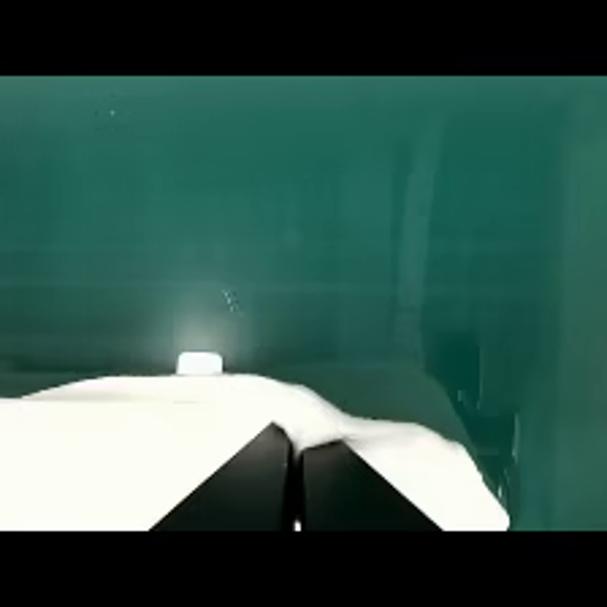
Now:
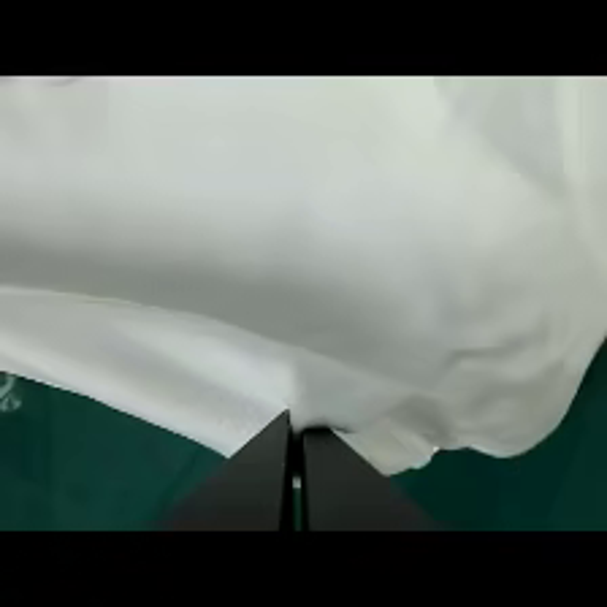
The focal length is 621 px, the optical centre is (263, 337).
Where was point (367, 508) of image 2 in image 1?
on the gripper
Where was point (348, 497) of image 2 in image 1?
on the gripper
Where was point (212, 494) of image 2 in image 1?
on the gripper
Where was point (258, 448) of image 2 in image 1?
on the gripper
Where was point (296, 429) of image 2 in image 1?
on the gripper
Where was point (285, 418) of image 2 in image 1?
on the gripper
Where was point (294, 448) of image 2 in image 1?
on the gripper
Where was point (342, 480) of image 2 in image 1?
on the gripper
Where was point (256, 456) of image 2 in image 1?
on the gripper
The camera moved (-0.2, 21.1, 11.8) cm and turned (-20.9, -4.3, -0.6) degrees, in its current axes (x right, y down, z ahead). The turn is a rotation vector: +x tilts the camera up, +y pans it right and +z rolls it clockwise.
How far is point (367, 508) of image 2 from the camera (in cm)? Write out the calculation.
Same point in image 1: it moves with the camera, so can't triangulate
Depth by eye ~ 10.9 cm
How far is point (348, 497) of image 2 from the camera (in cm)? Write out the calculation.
Same point in image 1: it moves with the camera, so can't triangulate
Depth by eye ~ 11.3 cm
